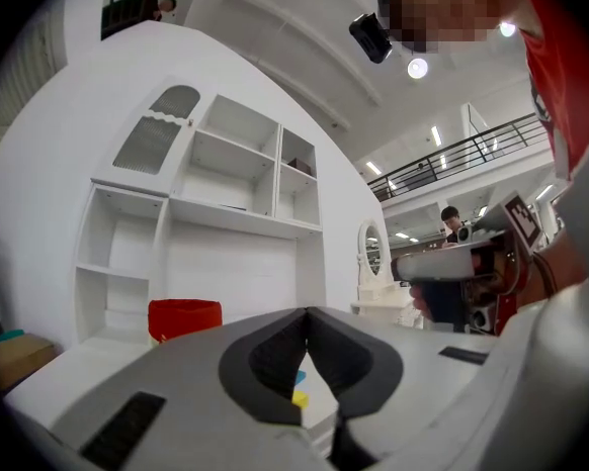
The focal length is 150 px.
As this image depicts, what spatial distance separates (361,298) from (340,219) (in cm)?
68.9

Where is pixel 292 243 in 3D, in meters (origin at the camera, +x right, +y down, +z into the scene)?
(-0.009, 0.046, 0.914)

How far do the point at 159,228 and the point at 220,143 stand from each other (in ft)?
1.37

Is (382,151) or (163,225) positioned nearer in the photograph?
(163,225)

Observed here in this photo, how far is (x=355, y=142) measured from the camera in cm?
356.0

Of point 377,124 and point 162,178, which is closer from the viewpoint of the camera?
point 162,178

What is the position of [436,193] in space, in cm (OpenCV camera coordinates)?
(295.3, -88.6, 243.2)

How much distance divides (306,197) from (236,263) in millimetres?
534

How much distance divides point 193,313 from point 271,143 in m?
0.84

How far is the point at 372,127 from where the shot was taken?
10.497ft

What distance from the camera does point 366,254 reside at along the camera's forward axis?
1.34 m

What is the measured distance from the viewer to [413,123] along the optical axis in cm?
274.8

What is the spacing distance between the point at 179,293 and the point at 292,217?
2.366 ft

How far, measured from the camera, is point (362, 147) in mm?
3513

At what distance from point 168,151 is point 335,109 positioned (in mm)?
4091

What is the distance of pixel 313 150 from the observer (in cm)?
90.2

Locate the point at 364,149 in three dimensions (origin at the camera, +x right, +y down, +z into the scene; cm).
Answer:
(184.1, -228.8, 350.6)

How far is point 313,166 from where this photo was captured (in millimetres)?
871

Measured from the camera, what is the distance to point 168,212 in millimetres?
423

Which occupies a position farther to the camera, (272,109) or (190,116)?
(272,109)

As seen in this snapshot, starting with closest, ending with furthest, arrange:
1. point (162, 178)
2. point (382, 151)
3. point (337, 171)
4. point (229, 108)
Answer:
point (162, 178), point (229, 108), point (337, 171), point (382, 151)

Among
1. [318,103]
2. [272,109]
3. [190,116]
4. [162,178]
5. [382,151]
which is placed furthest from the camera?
[382,151]

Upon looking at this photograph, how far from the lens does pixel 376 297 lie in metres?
1.10
